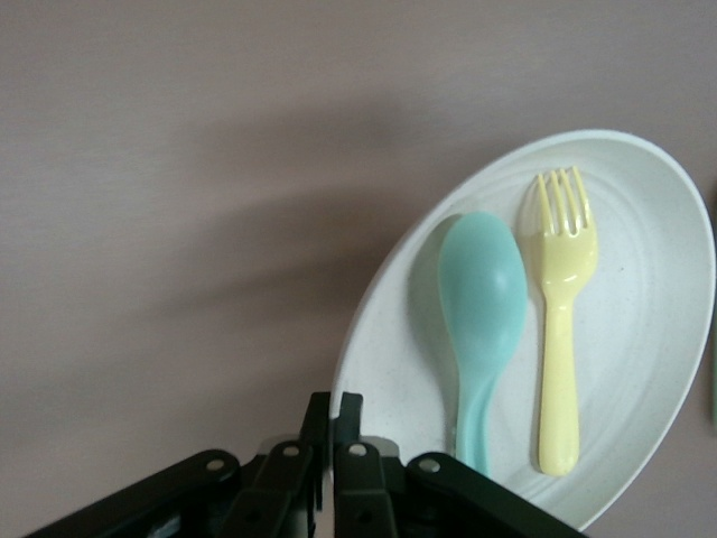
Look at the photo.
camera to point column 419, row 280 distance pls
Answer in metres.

0.162 m

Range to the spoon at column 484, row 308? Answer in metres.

0.153 m

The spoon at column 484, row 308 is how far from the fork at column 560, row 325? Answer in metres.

0.057 m

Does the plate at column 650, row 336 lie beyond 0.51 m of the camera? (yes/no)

no

